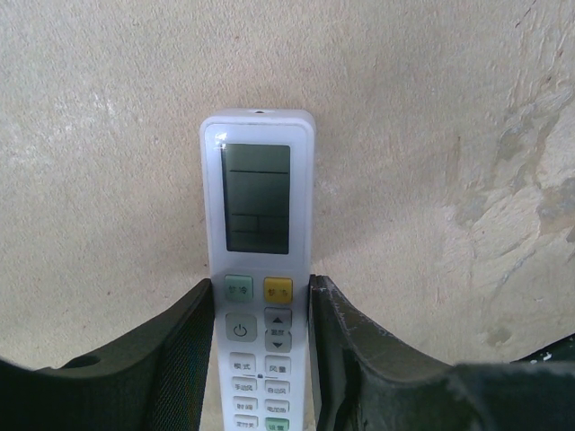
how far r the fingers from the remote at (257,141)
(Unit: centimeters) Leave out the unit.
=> 5.8
